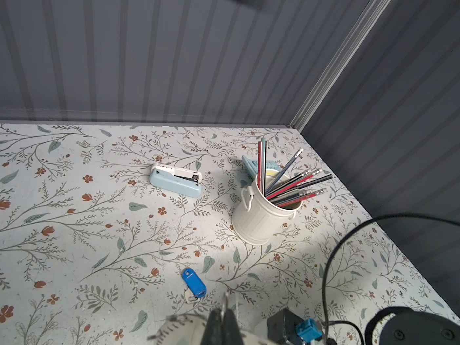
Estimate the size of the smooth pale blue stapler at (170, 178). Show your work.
Real size ≈ 10.2 cm
Endpoints: (150, 173), (202, 186)
Apparent size = √((202 - 150)² + (186 - 173)²) = 54 px
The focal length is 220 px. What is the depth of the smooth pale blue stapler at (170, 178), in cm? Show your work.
Depth = focal length · real size / apparent size = 220 · 10.2 / 54 = 41.6 cm
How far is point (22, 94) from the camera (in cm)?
41.8
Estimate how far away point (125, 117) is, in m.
0.547
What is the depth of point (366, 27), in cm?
64.3
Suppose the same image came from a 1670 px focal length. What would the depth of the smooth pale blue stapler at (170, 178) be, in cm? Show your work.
Depth = focal length · real size / apparent size = 1670 · 10.2 / 54 = 315.4 cm
